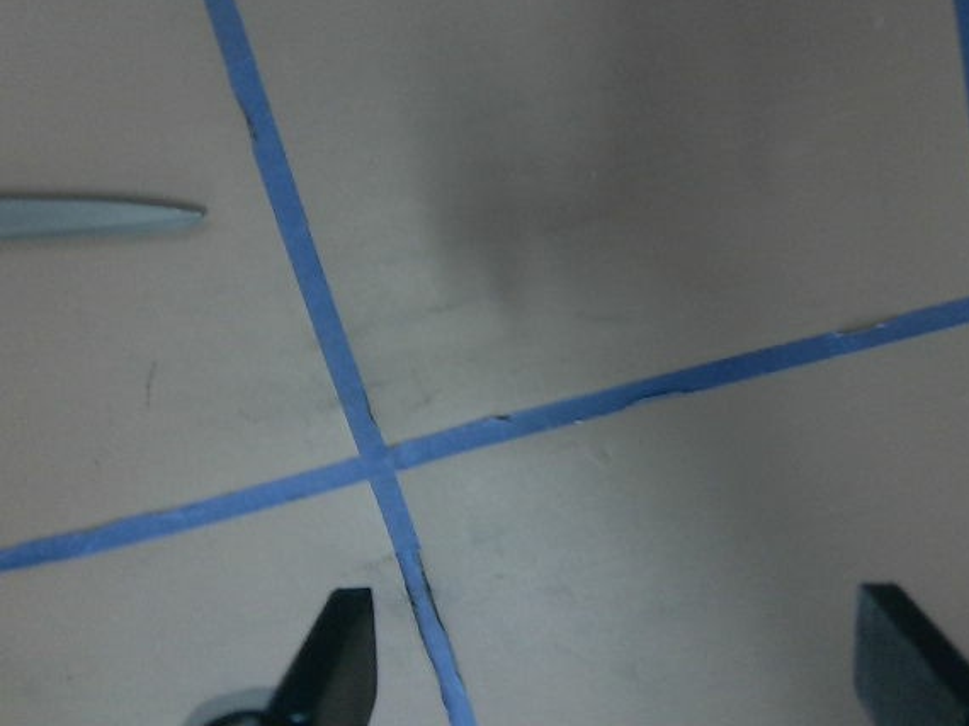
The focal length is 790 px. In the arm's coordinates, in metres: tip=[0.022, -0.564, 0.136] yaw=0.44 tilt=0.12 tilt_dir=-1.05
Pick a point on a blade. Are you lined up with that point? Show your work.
Blade: pixel (28, 216)
Spot straight below the gripper: (578, 395)
Offset right in the image ~ -0.191 m
Offset up in the image ~ 0.068 m
Image right, in the arm's axes = (cos(yaw), sin(yaw)) = (cos(0.44), sin(0.44)) = (0.905, 0.426)
Image up, in the arm's axes = (-sin(yaw), cos(yaw)) = (-0.426, 0.905)
Move = offset right * image right + offset up * image up = -0.191 * (0.905, 0.426) + 0.068 * (-0.426, 0.905) = (-0.202, -0.020) m
Goal = tip + move = (0.022, -0.564) + (-0.202, -0.020) = (-0.180, -0.584) m
Distance to move = sqrt((-0.202)**2 + (-0.020)**2) = 0.203 m
Lined up (within 0.02 m)? 0.203 >= 0.02, so no
